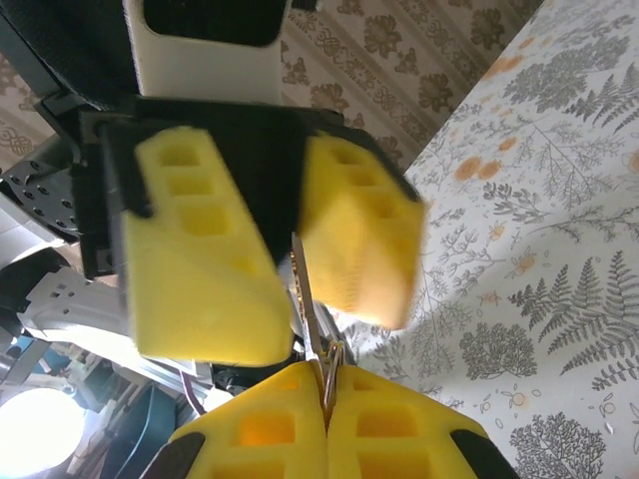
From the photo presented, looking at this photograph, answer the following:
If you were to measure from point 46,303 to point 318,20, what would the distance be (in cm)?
54.8

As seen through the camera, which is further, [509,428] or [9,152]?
[9,152]

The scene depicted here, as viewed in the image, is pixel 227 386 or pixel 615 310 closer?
pixel 615 310

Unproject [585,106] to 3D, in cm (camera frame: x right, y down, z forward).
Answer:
(27.4, -13.8, 40.1)

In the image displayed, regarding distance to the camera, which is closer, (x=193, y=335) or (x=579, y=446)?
(x=193, y=335)

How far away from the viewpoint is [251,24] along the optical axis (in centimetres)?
12.2

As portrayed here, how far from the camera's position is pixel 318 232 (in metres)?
0.130

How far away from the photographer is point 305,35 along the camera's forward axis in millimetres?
623

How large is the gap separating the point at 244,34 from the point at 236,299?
0.092 metres

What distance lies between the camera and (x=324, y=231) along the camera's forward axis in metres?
0.125

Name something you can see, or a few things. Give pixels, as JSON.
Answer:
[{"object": "key", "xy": [307, 299]}]

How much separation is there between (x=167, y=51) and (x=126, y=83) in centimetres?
6.2

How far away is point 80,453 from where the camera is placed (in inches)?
43.79

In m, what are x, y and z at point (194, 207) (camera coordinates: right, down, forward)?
(-0.027, -0.007, 0.083)

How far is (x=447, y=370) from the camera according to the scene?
1.128 ft

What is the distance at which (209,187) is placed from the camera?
91 mm

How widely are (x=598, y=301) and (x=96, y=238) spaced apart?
314 millimetres

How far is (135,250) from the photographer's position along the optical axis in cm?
7.3
